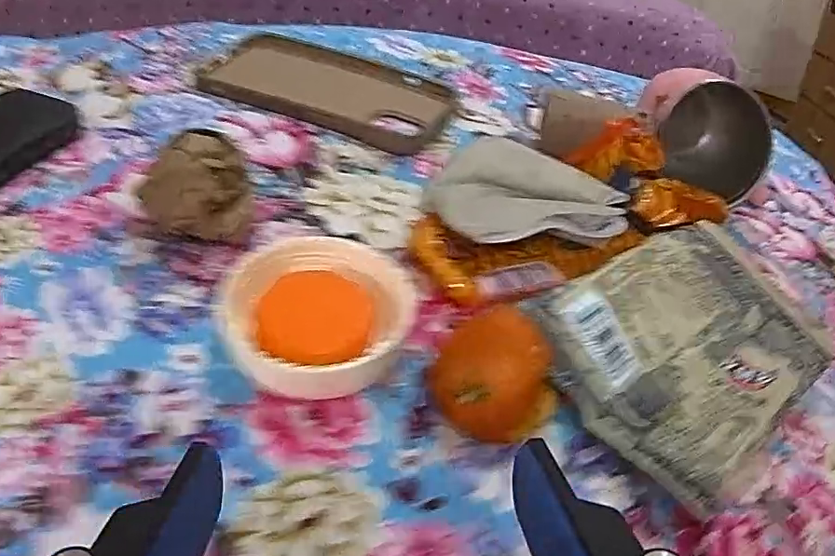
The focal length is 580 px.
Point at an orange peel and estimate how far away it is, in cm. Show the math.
Pixel: (491, 374)
Edges: (452, 427), (539, 328)
Size in the image = sqrt((539 - 452)^2 + (427 - 328)^2) = 132 px
Physical size ≈ 3.7 cm
Depth = focal length * physical size / size in the image = 580 * 3.7 / 132 = 16.3 cm
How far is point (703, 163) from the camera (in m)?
0.295
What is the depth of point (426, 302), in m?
0.204
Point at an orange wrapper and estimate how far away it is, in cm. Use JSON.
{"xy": [458, 267], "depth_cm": 20.6}
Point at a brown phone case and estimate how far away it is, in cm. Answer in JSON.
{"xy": [328, 90], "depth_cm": 31.3}
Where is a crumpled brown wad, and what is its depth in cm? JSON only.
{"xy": [198, 183], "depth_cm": 19.2}
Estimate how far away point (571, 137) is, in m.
0.246
